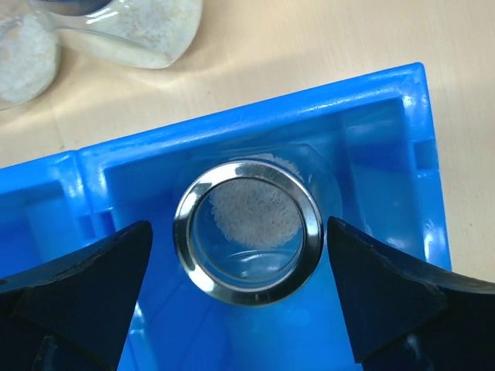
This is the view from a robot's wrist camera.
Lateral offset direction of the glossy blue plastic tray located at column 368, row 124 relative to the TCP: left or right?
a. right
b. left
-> a
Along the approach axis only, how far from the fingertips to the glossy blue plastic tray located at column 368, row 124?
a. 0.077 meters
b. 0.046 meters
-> b
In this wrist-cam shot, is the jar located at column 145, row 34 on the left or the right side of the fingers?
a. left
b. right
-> a
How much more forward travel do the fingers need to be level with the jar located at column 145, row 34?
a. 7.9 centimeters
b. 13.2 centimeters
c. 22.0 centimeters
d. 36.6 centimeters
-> b
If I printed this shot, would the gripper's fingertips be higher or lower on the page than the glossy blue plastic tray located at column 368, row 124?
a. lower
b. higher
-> a
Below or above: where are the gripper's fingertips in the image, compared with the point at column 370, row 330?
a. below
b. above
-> b
